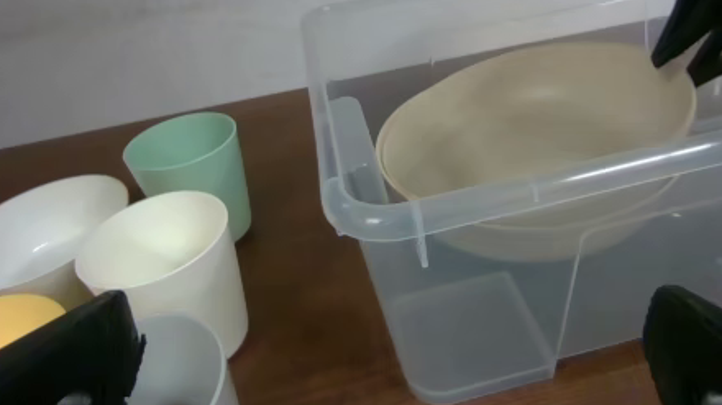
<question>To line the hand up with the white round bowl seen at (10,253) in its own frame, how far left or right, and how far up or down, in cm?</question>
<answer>It's 29.1 centimetres left and 18.6 centimetres down in the gripper's frame.</answer>
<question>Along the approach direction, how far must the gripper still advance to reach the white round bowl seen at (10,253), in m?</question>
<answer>Approx. 0.244 metres.</answer>
